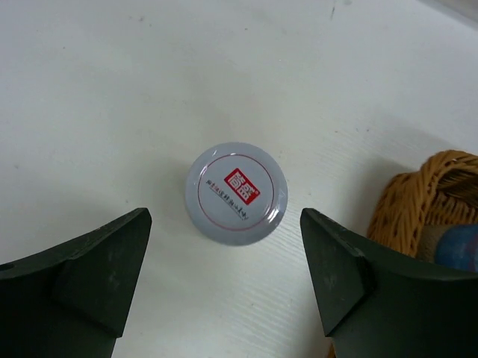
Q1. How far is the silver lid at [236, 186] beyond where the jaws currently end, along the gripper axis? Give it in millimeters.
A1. About 24 millimeters.

